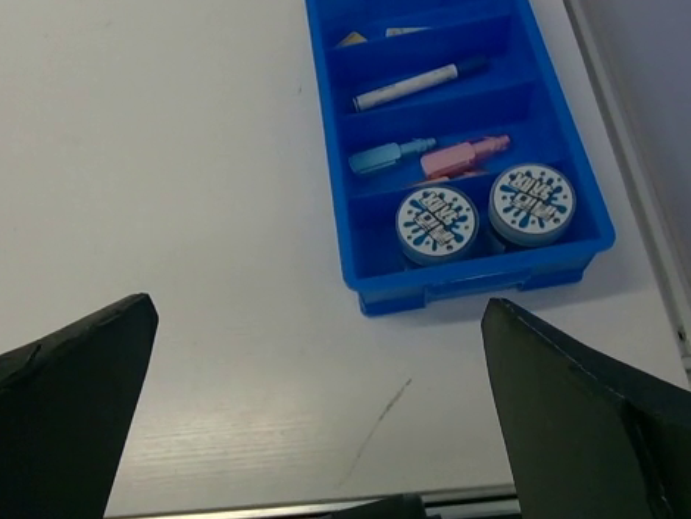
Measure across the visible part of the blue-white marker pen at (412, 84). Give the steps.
Physical span ≈ 14.1 cm
Edge pixels: (355, 104), (487, 59)
Span in the image = √((487 - 355)² + (104 - 59)²) = 139 px
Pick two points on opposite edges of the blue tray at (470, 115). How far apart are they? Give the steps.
Physical span ≈ 19.7 cm
Edge pixels: (326, 140), (565, 100)
Span in the image = √((565 - 326)² + (140 - 100)²) = 242 px
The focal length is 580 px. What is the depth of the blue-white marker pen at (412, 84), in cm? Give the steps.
Distance from the camera = focal length · physical span / span in the image = 580 · 14.1 / 139 = 58.8 cm
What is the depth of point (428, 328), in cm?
49.0
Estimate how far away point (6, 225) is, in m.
0.599
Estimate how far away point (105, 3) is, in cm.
71.7
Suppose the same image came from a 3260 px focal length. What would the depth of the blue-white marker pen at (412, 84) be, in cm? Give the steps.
Distance from the camera = focal length · physical span / span in the image = 3260 · 14.1 / 139 = 330.7 cm
